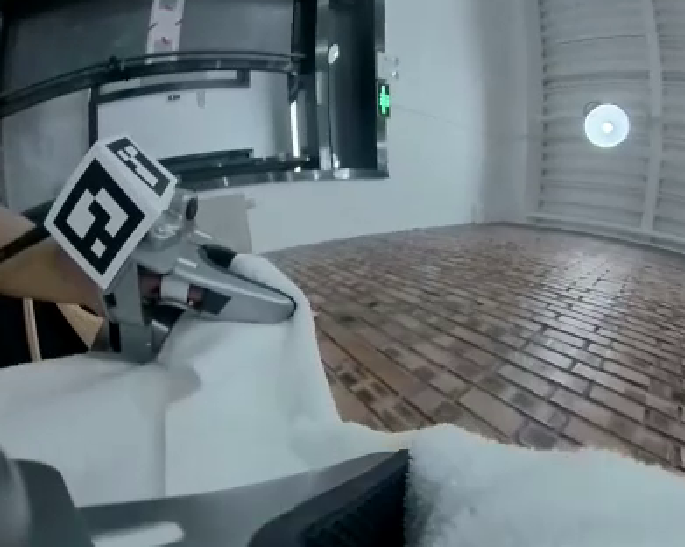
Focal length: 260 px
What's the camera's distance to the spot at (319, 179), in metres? 2.214
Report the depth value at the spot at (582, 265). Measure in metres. 1.009
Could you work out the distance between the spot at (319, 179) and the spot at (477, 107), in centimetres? 202.5
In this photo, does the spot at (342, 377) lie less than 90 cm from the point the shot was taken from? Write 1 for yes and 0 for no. 1
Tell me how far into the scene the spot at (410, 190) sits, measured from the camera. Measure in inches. 98.2
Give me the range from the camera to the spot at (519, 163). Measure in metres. 2.704
